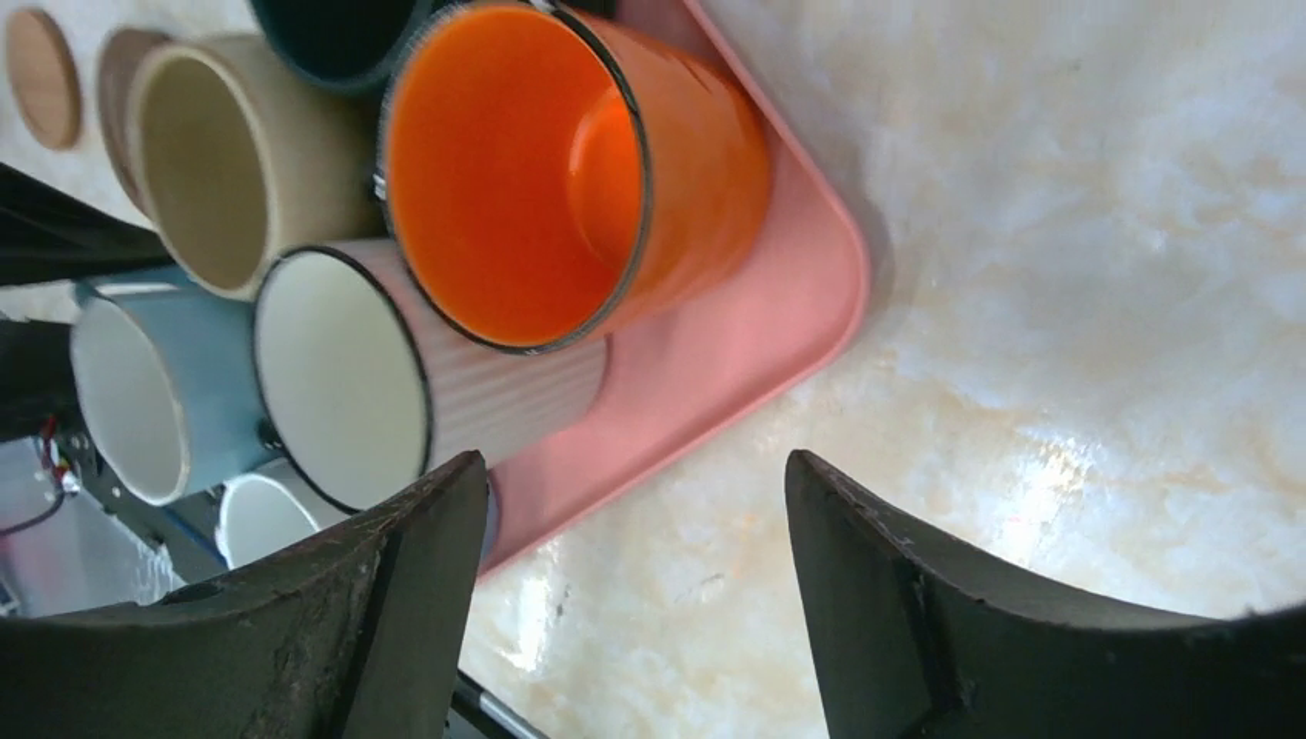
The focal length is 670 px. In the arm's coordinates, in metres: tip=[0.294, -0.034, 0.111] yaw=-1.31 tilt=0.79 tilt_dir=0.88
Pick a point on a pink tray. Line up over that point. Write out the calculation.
Pink tray: pixel (723, 353)
Going straight down, the gripper lands at: (782, 372)
Gap right in the picture ≈ -0.024 m
Gap up in the picture ≈ 0.004 m
Picture right, in the arm's axes = (cos(yaw), sin(yaw)) = (cos(-1.31), sin(-1.31)) = (0.258, -0.966)
Picture up, in the arm's axes = (-sin(yaw), cos(yaw)) = (0.966, 0.258)
Move = gap right × picture right + gap up × picture up = -0.024 × (0.258, -0.966) + 0.004 × (0.966, 0.258) = (-0.002, 0.024) m
New position = tip + move = (0.294, -0.034) + (-0.002, 0.024) = (0.292, -0.010) m
Distance to move = √((-0.002)² + 0.024²) = 0.024 m
Lined up before the move (within 0.02 m)? 0.024 ≥ 0.02, so no
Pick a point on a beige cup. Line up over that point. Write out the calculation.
Beige cup: pixel (214, 160)
Going straight down, the gripper lands at: (782, 372)
Gap right in the picture ≈ -0.207 m
Gap up in the picture ≈ 0.073 m
Picture right, in the arm's axes = (cos(yaw), sin(yaw)) = (cos(-1.31), sin(-1.31)) = (0.258, -0.966)
Picture up, in the arm's axes = (-sin(yaw), cos(yaw)) = (0.966, 0.258)
Move = gap right × picture right + gap up × picture up = -0.207 × (0.258, -0.966) + 0.073 × (0.966, 0.258) = (0.017, 0.219) m
New position = tip + move = (0.294, -0.034) + (0.017, 0.219) = (0.311, 0.185) m
Distance to move = √(0.017² + 0.219²) = 0.220 m
Lined up before the move (within 0.02 m)? 0.220 ≥ 0.02, so no
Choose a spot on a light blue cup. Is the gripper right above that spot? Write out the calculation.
Light blue cup: pixel (170, 401)
Going straight down, the gripper lands at: (782, 372)
Gap right in the picture ≈ -0.192 m
Gap up in the picture ≈ -0.012 m
Picture right, in the arm's axes = (cos(yaw), sin(yaw)) = (cos(-1.31), sin(-1.31)) = (0.258, -0.966)
Picture up, in the arm's axes = (-sin(yaw), cos(yaw)) = (0.966, 0.258)
Move = gap right × picture right + gap up × picture up = -0.192 × (0.258, -0.966) + (-0.012) × (0.966, 0.258) = (-0.061, 0.182) m
New position = tip + move = (0.294, -0.034) + (-0.061, 0.182) = (0.233, 0.148) m
Distance to move = √((-0.061)² + 0.182²) = 0.192 m
Lined up (within 0.02 m)? 0.192 ≥ 0.02, so no
